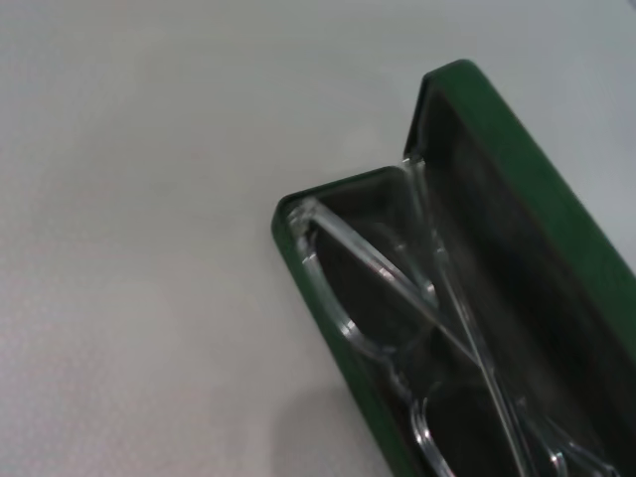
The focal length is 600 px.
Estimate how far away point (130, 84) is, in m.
0.262
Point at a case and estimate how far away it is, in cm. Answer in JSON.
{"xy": [517, 130], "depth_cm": 19.8}
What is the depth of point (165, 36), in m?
0.282
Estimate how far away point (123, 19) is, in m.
0.280
